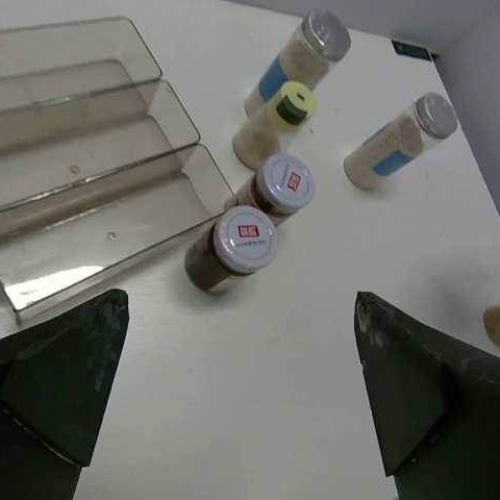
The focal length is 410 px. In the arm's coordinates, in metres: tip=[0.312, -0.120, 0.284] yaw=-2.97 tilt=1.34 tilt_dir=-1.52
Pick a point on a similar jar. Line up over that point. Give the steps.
Similar jar: pixel (320, 42)
Spot straight below the gripper: (108, 380)
Offset right in the picture ≈ 0.135 m
Offset up in the picture ≈ 0.331 m
Picture right, in the arm's axes = (cos(yaw), sin(yaw)) = (cos(-2.97), sin(-2.97)) = (-0.985, -0.171)
Picture up, in the arm's axes = (-sin(yaw), cos(yaw)) = (0.171, -0.985)
Move = offset right × picture right + offset up × picture up = 0.135 × (-0.985, -0.171) + 0.331 × (0.171, -0.985) = (-0.076, -0.349) m
Target = tip + move = (0.312, -0.120) + (-0.076, -0.349) = (0.236, -0.469) m
Distance to move = √((-0.076)² + (-0.349)²) = 0.357 m
Lined up to begin with (within 0.02 m)? 0.357 ≥ 0.02, so no
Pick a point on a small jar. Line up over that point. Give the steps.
Small jar: pixel (429, 120)
Spot straight below the gripper: (108, 380)
Offset right in the picture ≈ 0.293 m
Offset up in the picture ≈ 0.296 m
Picture right, in the arm's axes = (cos(yaw), sin(yaw)) = (cos(-2.97), sin(-2.97)) = (-0.985, -0.171)
Picture up, in the arm's axes = (-sin(yaw), cos(yaw)) = (0.171, -0.985)
Move = offset right × picture right + offset up × picture up = 0.293 × (-0.985, -0.171) + 0.296 × (0.171, -0.985) = (-0.238, -0.342) m
Target = tip + move = (0.312, -0.120) + (-0.238, -0.342) = (0.074, -0.462) m
Distance to move = √((-0.238)² + (-0.342)²) = 0.417 m
Lined up to begin with (within 0.02 m)? 0.417 ≥ 0.02, so no
